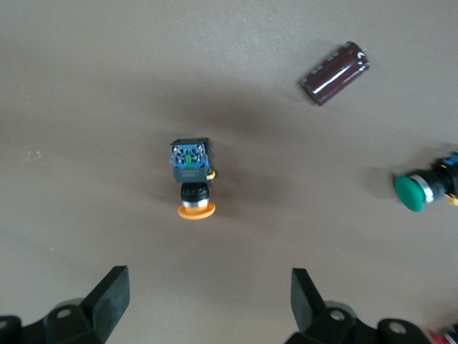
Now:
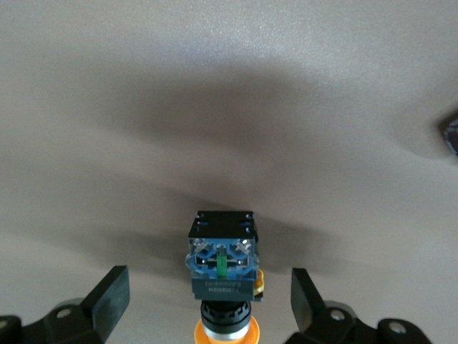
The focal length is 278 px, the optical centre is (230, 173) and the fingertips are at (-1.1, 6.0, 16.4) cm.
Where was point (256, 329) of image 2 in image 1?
[213, 207]
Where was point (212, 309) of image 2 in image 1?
[185, 189]
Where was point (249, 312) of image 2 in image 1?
[207, 193]
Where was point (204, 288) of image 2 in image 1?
[180, 175]
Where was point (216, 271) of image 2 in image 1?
[185, 164]
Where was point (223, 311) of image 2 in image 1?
[191, 189]
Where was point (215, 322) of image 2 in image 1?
[187, 196]
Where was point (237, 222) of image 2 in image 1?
[197, 140]
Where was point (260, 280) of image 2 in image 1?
[212, 173]
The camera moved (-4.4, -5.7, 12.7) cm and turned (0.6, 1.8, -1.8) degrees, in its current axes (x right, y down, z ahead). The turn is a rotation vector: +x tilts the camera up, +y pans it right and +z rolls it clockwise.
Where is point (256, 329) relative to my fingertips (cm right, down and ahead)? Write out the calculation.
In image 1: (213, 207)
Lens distortion: small
Without the rotation = (213, 207) rotated by (-0.6, -1.8, 1.8) degrees = (203, 209)
Disparity in y = 209 - 329 = -120 px
Pixels from centre = 209 - 173 = 36 px
Depth = (focal length × move down - pixels from centre × move ahead) / disparity = (278 × (-5.7) - 36 × 12.7) / (-120) = (-1584.6 - 457.2) / (-120) = -2041.8 / (-120) = 17.0 cm
Right of the camera = (x - centre x) × depth / focal length = (256 - 230) × 17.0 / 278 = 1.6 cm
Down from the camera = (y - centre y) × depth / focal length = (329 - 173) × 17.0 / 278 = 9.5 cm
From the fingertips = (right, down, depth) - fingertips = (1.6, 9.5, 17.0) - (-1.1, 6.0, 16.4) = (2.7, 3.5, 0.6) cm
Is that point where the fingertips would close? no
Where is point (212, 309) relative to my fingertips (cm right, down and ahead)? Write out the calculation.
In image 1: (185, 189)
Lens distortion: small
Without the rotation = (185, 189) rotated by (-0.6, -1.8, 1.8) degrees = (175, 190)
Disparity in y = 190 - 309 = -119 px
Pixels from centre = 190 - 173 = 17 px
Depth = (focal length × move down - pixels from centre × move ahead) / disparity = (278 × (-5.7) - 17 × 12.7) / (-119) = (-1584.6 - 215.9) / (-119) = -1800.5 / (-119) = 15.1 cm
Right of the camera = (x - centre x) × depth / focal length = (212 - 230) × 15.1 / 278 = -1.0 cm
Down from the camera = (y - centre y) × depth / focal length = (309 - 173) × 15.1 / 278 = 7.4 cm
From the fingertips = (right, down, depth) - fingertips = (-1.0, 7.4, 15.1) - (-1.1, 6.0, 16.4) = (0.1, 1.4, -1.3) cm
Is that point where the fingertips would close? maybe
